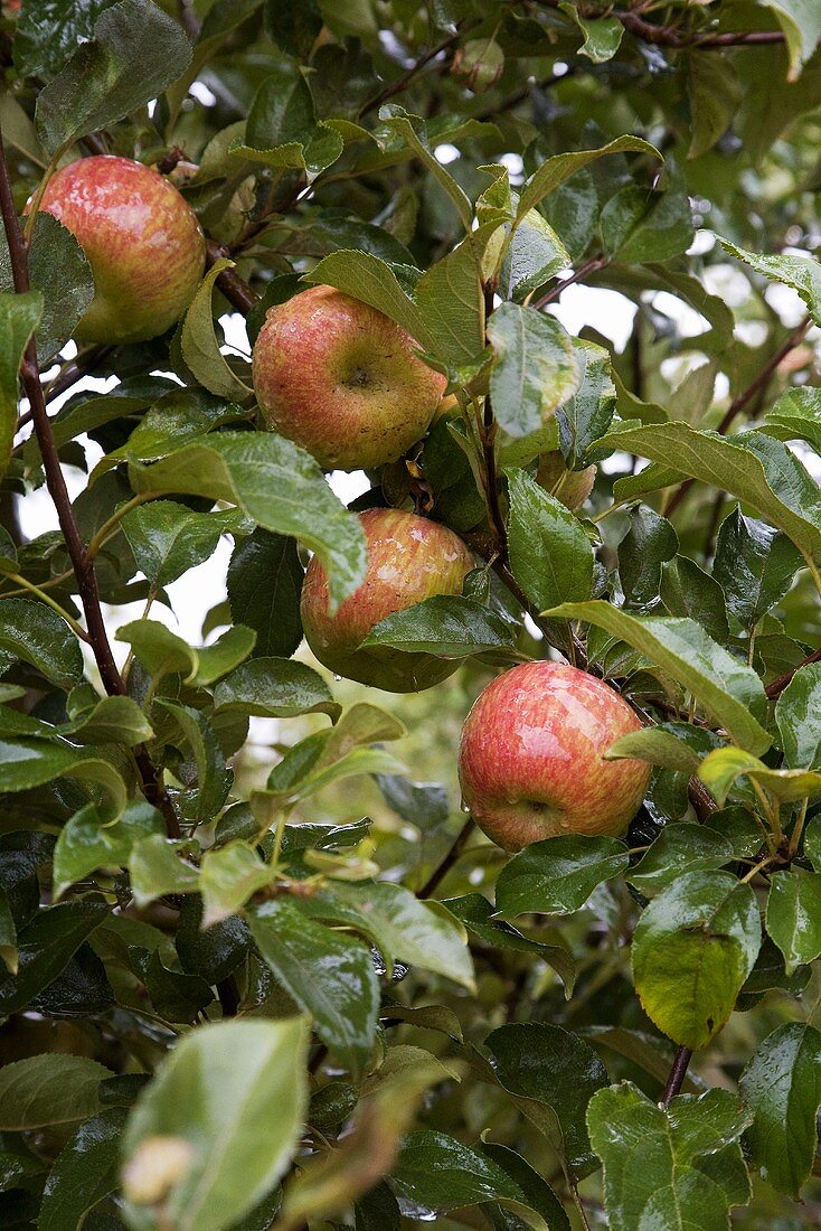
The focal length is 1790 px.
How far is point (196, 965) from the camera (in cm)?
74.6
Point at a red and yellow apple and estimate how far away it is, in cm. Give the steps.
Location: (342, 379)
Opposite edges: (266, 318), (418, 439)
Size in pixels = √((418 − 266)² + (439 − 318)²) = 194 px
Actual size ≈ 8.6 cm
Depth = focal length × actual size / size in pixels = 1790 × 8.6 / 194 = 79.4 cm
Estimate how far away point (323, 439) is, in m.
0.79
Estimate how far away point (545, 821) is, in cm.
76.8
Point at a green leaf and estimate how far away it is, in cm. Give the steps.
Location: (269, 496)
Opposite edges: (180, 450), (365, 548)
Size in pixels = √((365 − 180)² + (548 − 450)²) = 209 px
Actual size ≈ 7.6 cm
Depth = focal length × actual size / size in pixels = 1790 × 7.6 / 209 = 65.1 cm
